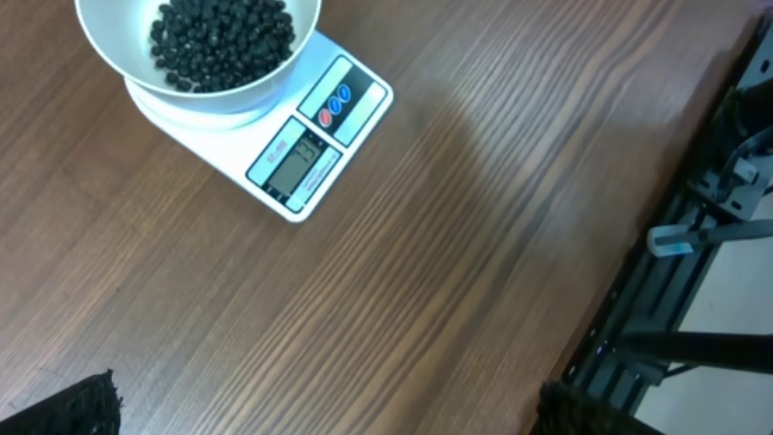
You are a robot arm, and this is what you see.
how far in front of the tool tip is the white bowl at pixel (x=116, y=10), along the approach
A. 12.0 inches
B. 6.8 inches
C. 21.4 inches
A.

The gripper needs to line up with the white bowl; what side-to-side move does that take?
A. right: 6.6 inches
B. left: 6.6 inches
B.

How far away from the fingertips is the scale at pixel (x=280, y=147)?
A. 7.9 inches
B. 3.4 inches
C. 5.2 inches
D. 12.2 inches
D.

